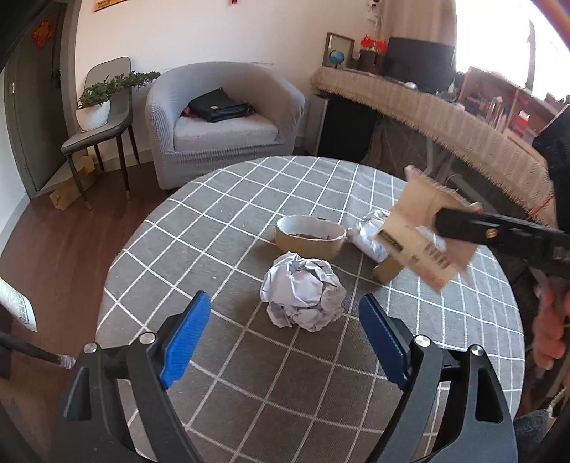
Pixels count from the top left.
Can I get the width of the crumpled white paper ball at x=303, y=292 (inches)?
About 2.1 in
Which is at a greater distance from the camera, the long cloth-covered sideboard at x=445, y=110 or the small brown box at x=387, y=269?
The long cloth-covered sideboard
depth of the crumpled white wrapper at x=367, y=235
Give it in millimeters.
About 180 mm
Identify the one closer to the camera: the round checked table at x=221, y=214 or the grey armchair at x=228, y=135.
The round checked table
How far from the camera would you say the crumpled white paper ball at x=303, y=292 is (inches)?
About 4.9 in
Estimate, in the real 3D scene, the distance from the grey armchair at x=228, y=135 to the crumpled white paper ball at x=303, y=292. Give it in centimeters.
About 89.6 cm
